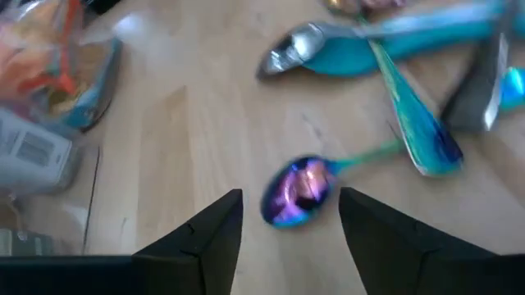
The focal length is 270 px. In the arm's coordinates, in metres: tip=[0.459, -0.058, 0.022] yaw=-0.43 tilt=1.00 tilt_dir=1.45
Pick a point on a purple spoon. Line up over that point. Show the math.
Purple spoon: at (297, 189)
Spot straight below the gripper: (303, 210)
Gap right in the image ≈ -0.002 m
Gap up in the image ≈ 0.010 m
Image right, in the arm's axes = (cos(yaw), sin(yaw)) = (cos(-0.43), sin(-0.43)) = (0.909, -0.417)
Image up, in the arm's axes = (-sin(yaw), cos(yaw)) = (0.417, 0.909)
Move = gap right × image right + gap up × image up = -0.002 × (0.909, -0.417) + 0.010 × (0.417, 0.909) = (0.002, 0.010) m
Target = tip + move = (0.459, -0.058) + (0.002, 0.010) = (0.461, -0.048) m
Distance to move = √(0.002² + 0.010²) = 0.010 m
Lined up to begin with (within 0.02 m)? 0.010 < 0.02, so yes
